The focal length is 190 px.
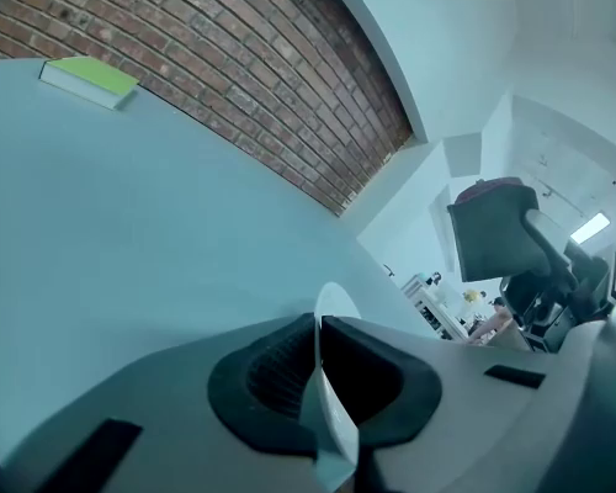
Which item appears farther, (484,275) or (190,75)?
(190,75)

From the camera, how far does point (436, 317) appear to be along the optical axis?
1178mm

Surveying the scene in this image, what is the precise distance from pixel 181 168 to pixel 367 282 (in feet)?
1.60

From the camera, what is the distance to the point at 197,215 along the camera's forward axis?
0.717ft

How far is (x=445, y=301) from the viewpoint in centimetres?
146.1

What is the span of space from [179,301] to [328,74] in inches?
32.71

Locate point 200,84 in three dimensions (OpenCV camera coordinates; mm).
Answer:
(-359, -506, 418)

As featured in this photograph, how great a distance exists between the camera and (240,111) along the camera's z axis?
1.749ft

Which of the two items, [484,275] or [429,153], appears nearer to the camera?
[484,275]

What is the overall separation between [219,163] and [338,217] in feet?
2.55

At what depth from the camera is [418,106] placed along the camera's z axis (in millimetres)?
628

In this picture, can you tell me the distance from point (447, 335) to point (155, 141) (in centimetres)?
173.8

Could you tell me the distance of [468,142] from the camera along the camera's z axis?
704 mm

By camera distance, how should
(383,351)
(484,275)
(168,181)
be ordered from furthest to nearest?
1. (168,181)
2. (484,275)
3. (383,351)

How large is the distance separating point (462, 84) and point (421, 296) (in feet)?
4.80

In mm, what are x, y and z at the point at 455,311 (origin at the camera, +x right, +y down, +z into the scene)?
(1382, 661, 1470)

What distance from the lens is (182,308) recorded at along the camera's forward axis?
129 mm

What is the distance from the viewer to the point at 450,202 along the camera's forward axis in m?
1.33

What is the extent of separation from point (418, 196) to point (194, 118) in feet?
3.89

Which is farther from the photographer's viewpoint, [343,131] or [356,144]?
[356,144]

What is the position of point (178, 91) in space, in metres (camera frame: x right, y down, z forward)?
(-0.428, -0.477, 0.404)

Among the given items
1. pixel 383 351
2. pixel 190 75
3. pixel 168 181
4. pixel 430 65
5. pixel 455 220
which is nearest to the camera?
pixel 383 351

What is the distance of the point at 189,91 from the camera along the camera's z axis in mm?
419
